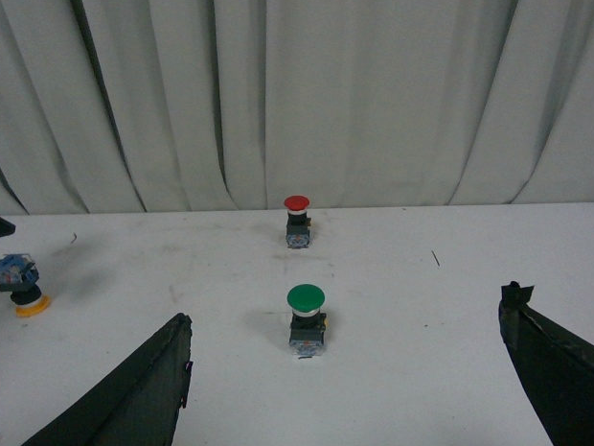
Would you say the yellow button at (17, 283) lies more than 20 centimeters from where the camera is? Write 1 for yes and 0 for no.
1

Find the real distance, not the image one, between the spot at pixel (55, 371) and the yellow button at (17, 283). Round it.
13 centimeters.

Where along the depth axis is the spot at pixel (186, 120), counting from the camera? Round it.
59 centimeters.

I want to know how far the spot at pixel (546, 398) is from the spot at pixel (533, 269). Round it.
53 centimeters.

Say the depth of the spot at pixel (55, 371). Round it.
41 centimeters.

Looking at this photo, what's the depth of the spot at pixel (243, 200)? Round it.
69 centimeters.

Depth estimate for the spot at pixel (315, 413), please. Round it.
35 centimeters.

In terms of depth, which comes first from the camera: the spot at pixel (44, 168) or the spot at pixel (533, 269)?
The spot at pixel (533, 269).

